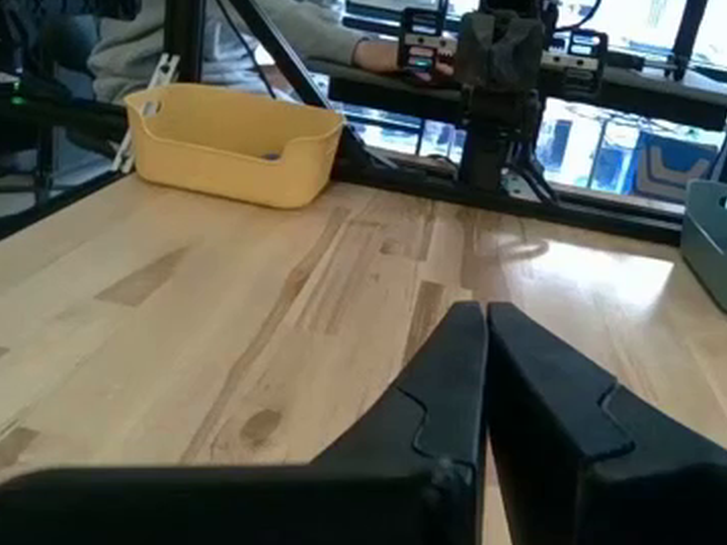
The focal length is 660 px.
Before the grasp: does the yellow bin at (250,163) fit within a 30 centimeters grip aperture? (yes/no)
Yes.
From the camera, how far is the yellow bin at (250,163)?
62.6 centimeters.
